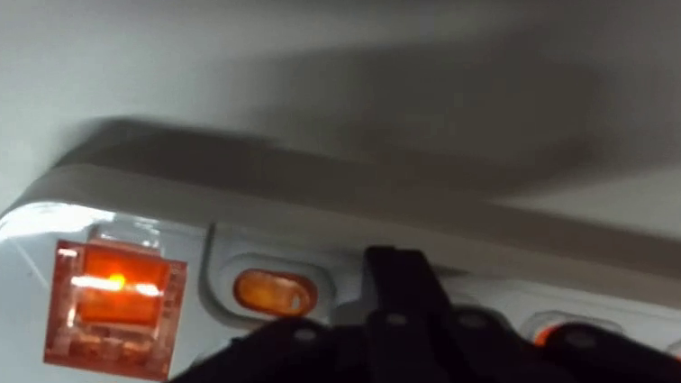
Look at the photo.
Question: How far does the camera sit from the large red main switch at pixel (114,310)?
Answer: 16.6 cm

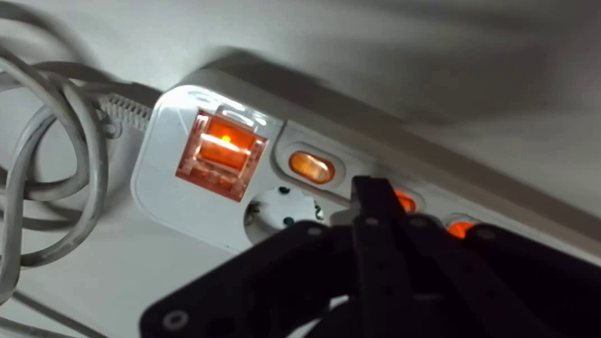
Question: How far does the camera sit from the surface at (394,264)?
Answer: 10.0 cm

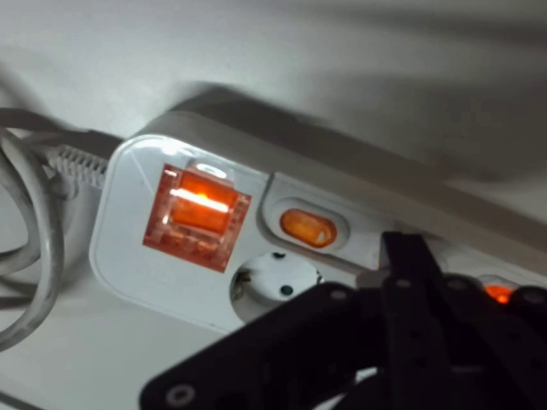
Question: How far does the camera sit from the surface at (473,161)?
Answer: 19.4 cm

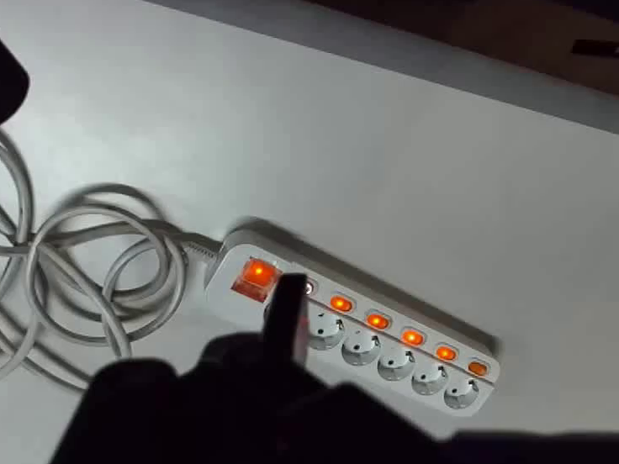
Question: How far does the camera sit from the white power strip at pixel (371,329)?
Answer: 59.0 cm

